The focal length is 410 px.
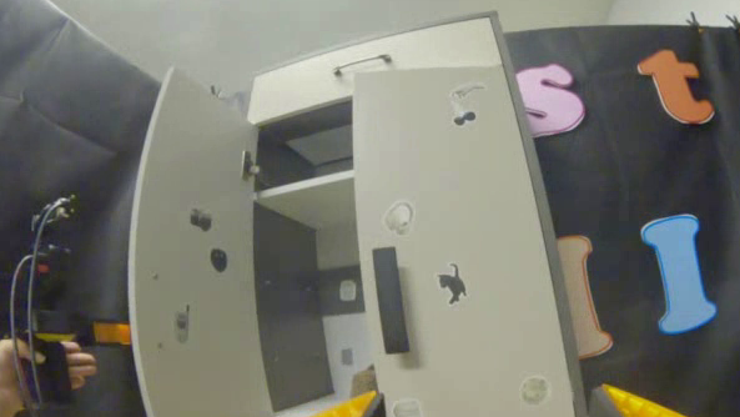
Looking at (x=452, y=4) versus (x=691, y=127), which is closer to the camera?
(x=691, y=127)

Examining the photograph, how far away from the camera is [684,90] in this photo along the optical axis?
31.68 inches

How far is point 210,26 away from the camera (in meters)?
2.03

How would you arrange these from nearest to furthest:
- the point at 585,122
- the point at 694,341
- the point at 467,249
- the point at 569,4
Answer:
the point at 467,249 → the point at 694,341 → the point at 585,122 → the point at 569,4

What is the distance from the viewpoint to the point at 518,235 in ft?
1.72

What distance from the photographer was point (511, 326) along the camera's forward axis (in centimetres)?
47.3

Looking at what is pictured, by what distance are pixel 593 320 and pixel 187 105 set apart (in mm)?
935

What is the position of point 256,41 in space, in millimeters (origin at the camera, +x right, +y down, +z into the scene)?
(-755, -1129, 2201)

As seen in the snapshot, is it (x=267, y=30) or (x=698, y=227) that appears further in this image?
(x=267, y=30)

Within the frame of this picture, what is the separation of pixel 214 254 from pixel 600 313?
2.614ft

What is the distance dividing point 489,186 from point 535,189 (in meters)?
0.07

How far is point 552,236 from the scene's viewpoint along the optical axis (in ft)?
1.71

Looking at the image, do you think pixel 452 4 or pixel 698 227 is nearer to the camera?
pixel 698 227

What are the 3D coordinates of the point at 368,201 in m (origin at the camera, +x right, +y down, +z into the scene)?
(-0.002, -0.010, 0.521)

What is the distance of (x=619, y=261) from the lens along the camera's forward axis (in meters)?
0.77

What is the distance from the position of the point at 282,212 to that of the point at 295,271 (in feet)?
0.47

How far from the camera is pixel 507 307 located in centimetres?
48.2

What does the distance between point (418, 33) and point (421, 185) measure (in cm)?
44.1

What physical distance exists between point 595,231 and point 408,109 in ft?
1.85

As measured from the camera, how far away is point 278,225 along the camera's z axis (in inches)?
32.18

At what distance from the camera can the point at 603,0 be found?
1.86 metres

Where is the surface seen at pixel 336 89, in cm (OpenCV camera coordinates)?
(-7.6, -26.3, 76.1)

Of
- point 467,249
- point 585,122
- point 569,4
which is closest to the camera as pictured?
point 467,249
